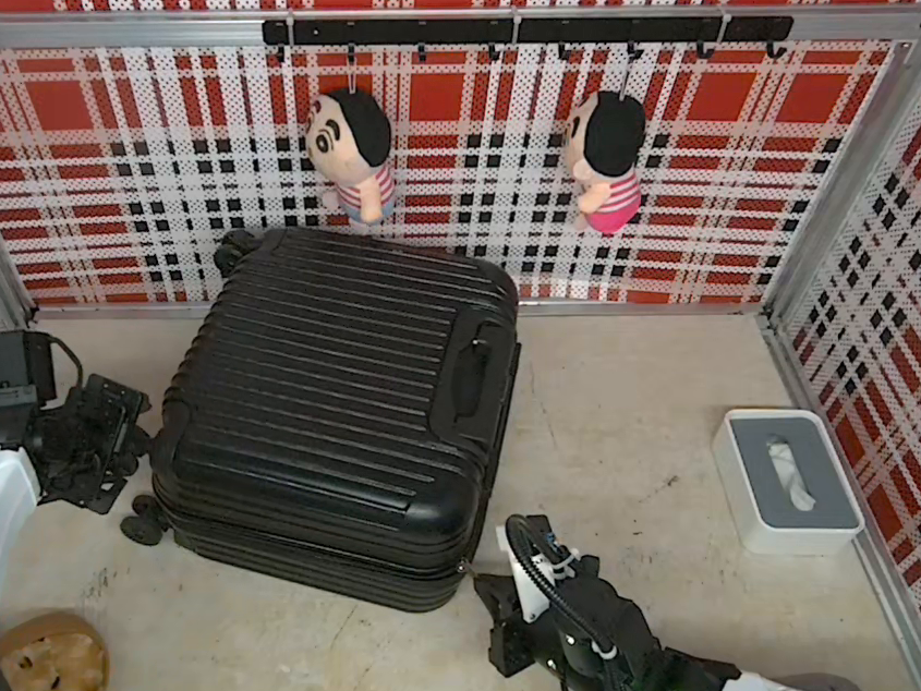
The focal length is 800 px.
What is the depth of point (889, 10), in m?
0.912
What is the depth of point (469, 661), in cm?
88.8
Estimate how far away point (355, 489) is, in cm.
79.1
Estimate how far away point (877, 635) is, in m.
0.920
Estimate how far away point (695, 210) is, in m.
1.165
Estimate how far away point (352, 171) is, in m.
0.945
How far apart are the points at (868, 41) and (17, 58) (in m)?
1.018
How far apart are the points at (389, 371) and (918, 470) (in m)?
0.663
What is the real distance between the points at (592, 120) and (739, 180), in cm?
30.0
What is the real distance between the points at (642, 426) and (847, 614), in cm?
32.4
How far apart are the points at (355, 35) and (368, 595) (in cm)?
63.1
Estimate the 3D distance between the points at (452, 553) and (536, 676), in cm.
18.3
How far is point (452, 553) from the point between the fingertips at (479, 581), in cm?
4.3
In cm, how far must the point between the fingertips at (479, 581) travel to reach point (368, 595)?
13.7
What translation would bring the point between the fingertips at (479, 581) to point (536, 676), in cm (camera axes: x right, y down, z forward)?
6.9, 11.5, 4.3
